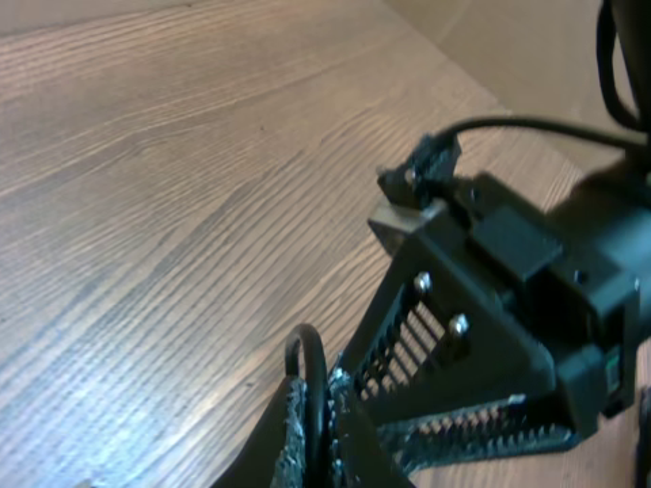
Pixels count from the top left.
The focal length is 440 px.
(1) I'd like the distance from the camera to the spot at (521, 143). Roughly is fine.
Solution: I'd estimate 77 cm.
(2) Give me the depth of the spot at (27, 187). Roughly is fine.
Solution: The spot at (27, 187) sits about 34 cm away.
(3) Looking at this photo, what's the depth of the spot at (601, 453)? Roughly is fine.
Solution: It's roughly 44 cm from the lens.
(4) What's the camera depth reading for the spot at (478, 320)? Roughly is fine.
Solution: About 13 cm from the camera.
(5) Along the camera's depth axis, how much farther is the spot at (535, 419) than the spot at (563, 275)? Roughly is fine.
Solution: Around 4 cm deeper.
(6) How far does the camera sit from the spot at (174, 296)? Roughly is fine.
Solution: Roughly 34 cm from the viewpoint.
